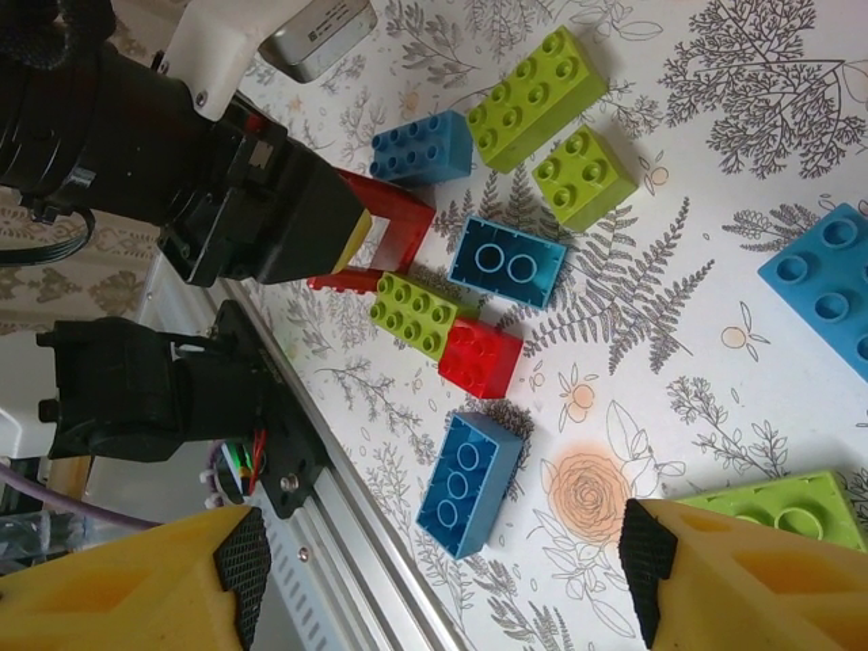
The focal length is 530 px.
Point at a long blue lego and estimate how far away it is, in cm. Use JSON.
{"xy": [426, 152], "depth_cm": 29.0}
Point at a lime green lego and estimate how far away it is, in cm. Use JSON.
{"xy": [556, 82], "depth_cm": 23.7}
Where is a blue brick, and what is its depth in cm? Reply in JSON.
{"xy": [468, 484], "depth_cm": 25.2}
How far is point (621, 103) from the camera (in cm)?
23.5
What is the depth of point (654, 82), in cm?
22.5
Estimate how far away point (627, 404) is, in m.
0.224
